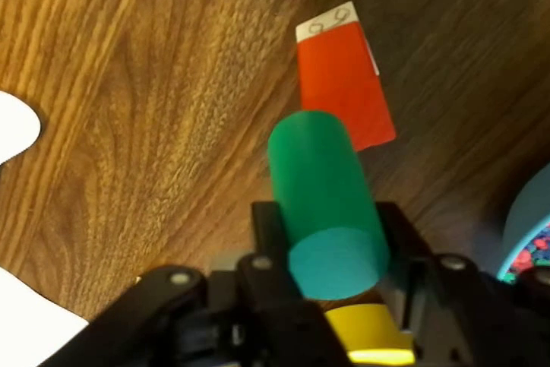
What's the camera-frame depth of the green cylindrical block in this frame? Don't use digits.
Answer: One hundred fifty millimetres.
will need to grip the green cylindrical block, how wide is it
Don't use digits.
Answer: Twenty-six millimetres.
